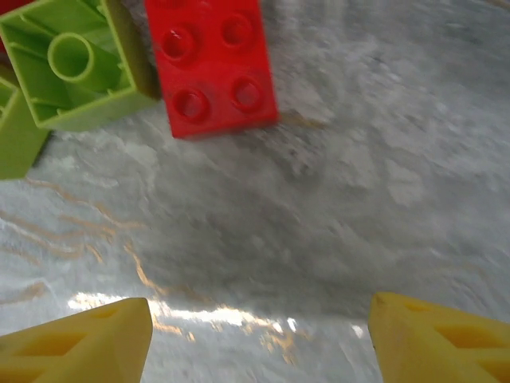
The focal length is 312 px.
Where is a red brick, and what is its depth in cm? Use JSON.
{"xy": [214, 64], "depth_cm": 8.7}
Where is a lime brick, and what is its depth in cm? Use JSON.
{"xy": [76, 68], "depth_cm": 9.3}
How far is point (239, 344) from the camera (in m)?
0.116
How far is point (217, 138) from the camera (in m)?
0.108
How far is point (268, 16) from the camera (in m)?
0.103
